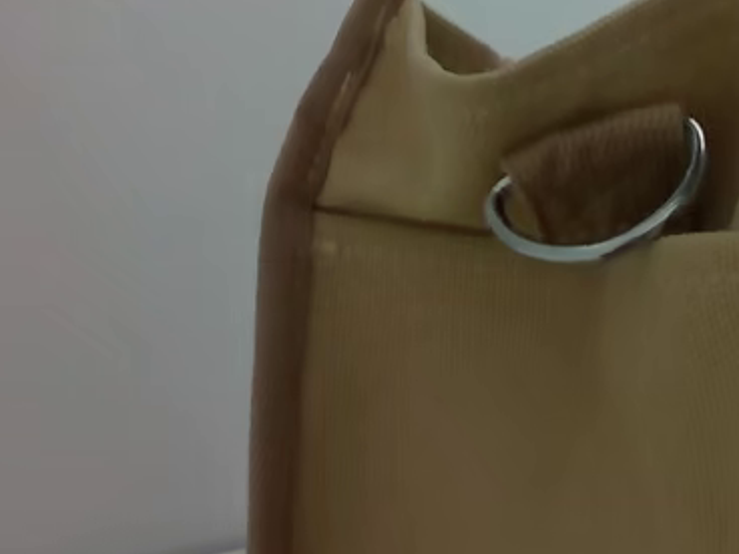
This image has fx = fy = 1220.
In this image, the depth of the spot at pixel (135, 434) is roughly 530 mm.
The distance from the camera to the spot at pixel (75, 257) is 494 mm.
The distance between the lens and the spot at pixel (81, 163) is 486 mm.
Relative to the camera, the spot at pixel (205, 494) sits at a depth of 558 mm.
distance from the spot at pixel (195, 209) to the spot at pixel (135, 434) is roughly 99 mm
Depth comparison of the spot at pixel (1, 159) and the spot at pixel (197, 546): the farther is the spot at pixel (197, 546).
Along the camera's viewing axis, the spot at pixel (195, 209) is 521 mm out.
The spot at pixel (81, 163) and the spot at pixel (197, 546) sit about 186 mm from each other.
